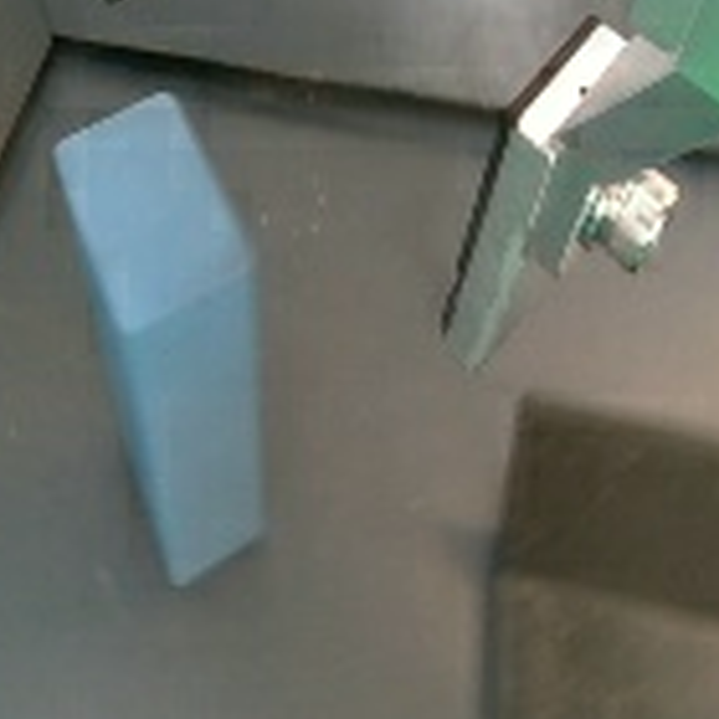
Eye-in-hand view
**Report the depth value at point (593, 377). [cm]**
29.3

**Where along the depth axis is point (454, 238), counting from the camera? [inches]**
12.5

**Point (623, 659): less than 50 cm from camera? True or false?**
True.

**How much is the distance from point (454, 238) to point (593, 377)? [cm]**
6.3

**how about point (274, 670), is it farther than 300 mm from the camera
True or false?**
False.

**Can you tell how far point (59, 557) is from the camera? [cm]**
24.8

